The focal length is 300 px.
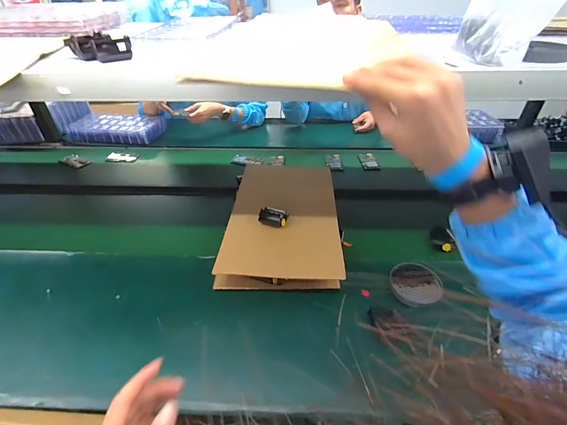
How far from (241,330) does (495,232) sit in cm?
53.4

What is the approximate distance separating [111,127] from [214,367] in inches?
45.51

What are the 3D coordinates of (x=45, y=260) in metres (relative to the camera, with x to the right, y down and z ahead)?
(-0.613, 0.123, 0.781)

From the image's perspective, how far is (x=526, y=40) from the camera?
49.1cm

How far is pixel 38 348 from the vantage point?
2.057 feet

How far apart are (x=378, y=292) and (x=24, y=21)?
1.12m

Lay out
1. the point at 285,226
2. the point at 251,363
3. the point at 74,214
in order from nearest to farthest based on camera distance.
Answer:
1. the point at 251,363
2. the point at 285,226
3. the point at 74,214

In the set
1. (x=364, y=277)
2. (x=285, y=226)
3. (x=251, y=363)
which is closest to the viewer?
(x=251, y=363)

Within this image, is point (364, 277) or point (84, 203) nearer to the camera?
point (364, 277)

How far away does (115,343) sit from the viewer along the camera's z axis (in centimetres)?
64.2

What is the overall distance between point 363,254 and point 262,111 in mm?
960

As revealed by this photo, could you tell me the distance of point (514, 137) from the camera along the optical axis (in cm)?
131.1

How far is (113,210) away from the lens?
1.10 meters

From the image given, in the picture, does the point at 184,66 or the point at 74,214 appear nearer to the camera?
the point at 184,66

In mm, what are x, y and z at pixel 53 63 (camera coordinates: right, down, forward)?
(-436, -284, 576)

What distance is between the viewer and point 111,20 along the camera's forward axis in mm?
926

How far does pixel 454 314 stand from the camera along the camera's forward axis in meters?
0.62

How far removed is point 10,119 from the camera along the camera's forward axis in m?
1.19

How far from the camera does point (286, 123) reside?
5.012ft

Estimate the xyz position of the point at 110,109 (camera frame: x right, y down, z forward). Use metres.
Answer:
(-0.857, -0.510, 1.505)

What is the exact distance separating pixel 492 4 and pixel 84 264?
1.02m

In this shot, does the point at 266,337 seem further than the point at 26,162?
No

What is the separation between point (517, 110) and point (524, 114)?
0.03 m
